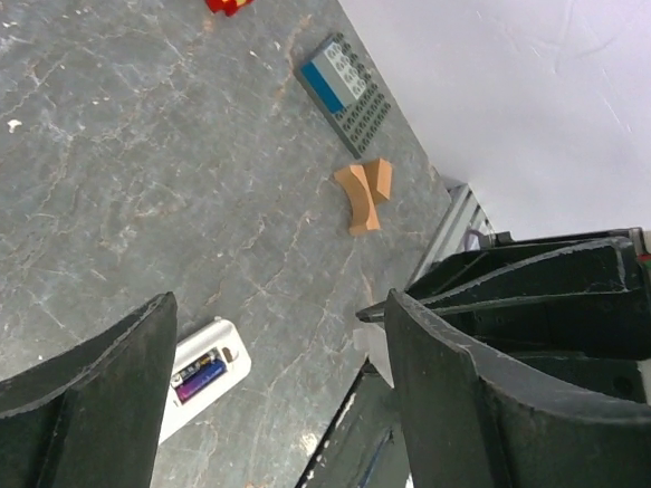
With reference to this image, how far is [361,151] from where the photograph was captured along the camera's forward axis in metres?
0.591

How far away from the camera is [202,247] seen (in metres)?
0.394

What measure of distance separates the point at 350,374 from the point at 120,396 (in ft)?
1.366

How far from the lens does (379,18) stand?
712 mm

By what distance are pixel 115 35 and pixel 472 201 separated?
0.608 meters

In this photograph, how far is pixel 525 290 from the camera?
0.226m

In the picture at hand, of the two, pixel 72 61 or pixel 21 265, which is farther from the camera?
pixel 72 61

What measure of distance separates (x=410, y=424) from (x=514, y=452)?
5.3 cm

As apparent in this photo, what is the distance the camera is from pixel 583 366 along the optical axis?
0.213m

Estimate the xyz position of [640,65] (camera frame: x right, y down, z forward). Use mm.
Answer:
(386, -220, 617)

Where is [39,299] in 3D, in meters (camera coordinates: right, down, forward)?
(-0.181, 0.035, 0.290)

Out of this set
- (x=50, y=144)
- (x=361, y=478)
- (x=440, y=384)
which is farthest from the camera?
(x=361, y=478)

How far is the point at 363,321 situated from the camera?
256 mm

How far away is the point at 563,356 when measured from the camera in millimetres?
217

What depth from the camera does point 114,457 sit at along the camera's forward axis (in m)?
0.087

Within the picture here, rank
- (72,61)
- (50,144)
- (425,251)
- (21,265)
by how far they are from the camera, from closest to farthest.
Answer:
(21,265) < (50,144) < (72,61) < (425,251)

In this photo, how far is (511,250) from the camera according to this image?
0.256 meters

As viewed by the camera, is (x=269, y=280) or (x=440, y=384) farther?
(x=269, y=280)

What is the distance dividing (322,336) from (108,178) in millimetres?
245

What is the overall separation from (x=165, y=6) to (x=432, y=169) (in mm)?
451

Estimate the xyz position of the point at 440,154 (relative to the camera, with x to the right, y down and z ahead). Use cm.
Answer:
(18.6, -14.6, 80.0)

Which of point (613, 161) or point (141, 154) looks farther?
point (613, 161)

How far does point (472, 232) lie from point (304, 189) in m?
0.377
